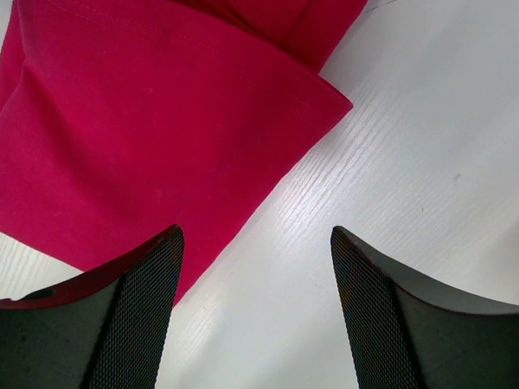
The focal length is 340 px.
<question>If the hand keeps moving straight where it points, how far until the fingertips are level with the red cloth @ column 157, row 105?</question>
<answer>0.072 m ahead.</answer>
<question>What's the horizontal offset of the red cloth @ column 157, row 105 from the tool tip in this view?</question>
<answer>From here, 0.054 m to the left.</answer>
